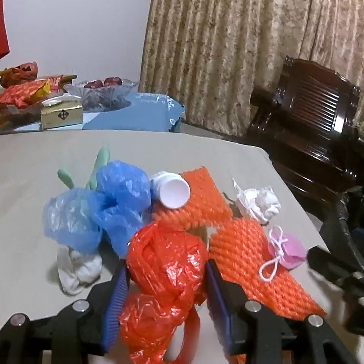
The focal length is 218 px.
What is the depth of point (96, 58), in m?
1.605
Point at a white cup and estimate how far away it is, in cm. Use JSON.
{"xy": [173, 193], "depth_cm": 18.2}
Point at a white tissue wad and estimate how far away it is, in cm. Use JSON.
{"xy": [81, 271], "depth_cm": 17.6}
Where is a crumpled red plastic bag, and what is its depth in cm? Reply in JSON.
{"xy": [162, 310], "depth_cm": 9.5}
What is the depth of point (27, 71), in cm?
90.0
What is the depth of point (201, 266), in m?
0.111
